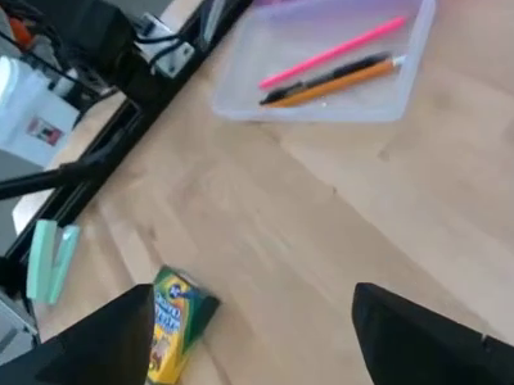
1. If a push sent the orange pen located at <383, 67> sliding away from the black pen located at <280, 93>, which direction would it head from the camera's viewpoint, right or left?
right
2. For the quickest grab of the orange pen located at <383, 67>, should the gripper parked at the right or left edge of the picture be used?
right
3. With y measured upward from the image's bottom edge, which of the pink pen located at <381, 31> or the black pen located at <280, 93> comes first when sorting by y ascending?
the black pen
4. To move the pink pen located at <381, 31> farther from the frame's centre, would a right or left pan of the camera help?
left
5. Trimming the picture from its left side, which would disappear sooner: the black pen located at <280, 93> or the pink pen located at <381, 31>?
the black pen
